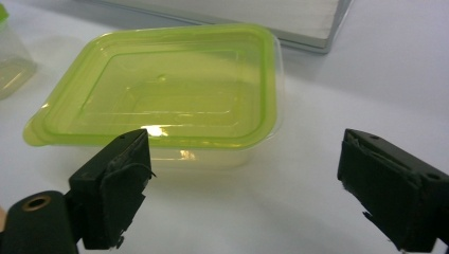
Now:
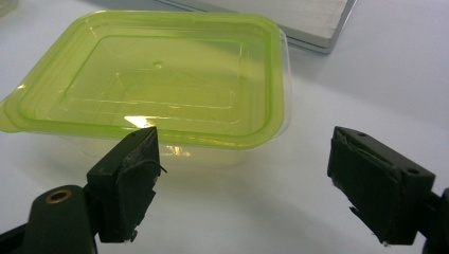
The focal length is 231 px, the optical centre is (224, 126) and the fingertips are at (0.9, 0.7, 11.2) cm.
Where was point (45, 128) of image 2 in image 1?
[66, 141]
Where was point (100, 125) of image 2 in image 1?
[112, 135]
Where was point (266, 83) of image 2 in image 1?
[261, 86]
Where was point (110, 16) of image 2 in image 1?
[118, 36]
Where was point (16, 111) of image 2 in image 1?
[41, 127]
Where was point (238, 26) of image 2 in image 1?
[234, 36]
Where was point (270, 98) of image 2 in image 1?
[263, 100]
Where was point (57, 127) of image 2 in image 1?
[76, 139]
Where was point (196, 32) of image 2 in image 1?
[195, 44]
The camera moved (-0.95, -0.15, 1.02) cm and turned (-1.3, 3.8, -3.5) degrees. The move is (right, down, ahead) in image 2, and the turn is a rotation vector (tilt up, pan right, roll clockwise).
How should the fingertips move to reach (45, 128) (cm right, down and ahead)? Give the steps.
Match in image 1: (66, 141)
Lens distortion: small
Without the rotation = (66, 141) rotated by (1.3, -3.8, 3.5) degrees = (42, 126)
Parallax in x = 42 - 45 = -3 px, too small to triangulate
Depth ≈ 11.9 cm
Right of the camera = (x - centre x) × depth / focal length = (45 - 224) × 11.9 / 231 = -9.2 cm
Down from the camera = (y - centre y) × depth / focal length = (128 - 126) × 11.9 / 231 = 0.1 cm
Offset = (right, down, depth) - fingertips = (-9.2, 0.1, 11.9) - (0.9, 0.7, 11.2) = (-10.1, -0.6, 0.7) cm
Between the fingers? no
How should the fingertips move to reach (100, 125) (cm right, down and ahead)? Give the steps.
Match in image 1: (112, 135)
Lens distortion: small
Without the rotation = (112, 135) rotated by (1.3, -3.8, 3.5) degrees = (92, 122)
Parallax in x = 92 - 100 = -8 px, too small to triangulate
Depth ≈ 10.5 cm
Right of the camera = (x - centre x) × depth / focal length = (100 - 224) × 10.5 / 231 = -5.6 cm
Down from the camera = (y - centre y) × depth / focal length = (125 - 126) × 10.5 / 231 = 0.0 cm
Offset = (right, down, depth) - fingertips = (-5.6, 0.0, 10.5) - (0.9, 0.7, 11.2) = (-6.5, -0.7, -0.7) cm
Between the fingers? no
